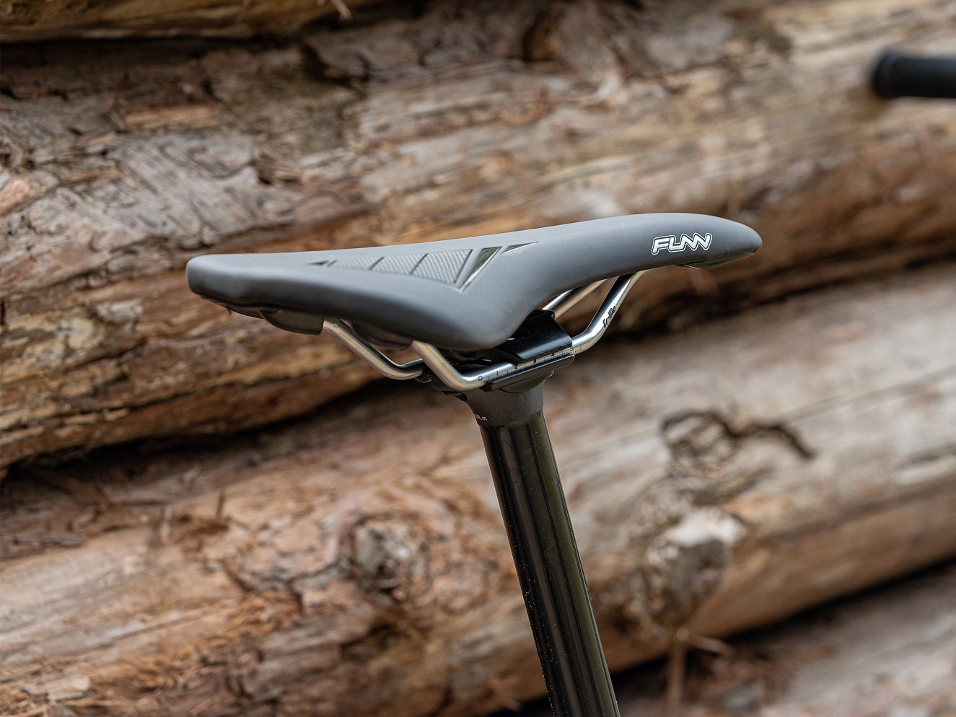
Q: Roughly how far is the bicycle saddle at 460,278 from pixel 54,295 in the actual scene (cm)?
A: 35.1 centimeters
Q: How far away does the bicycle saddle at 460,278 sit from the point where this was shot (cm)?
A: 57.3 centimeters
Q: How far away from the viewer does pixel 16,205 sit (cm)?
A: 80.6 centimeters
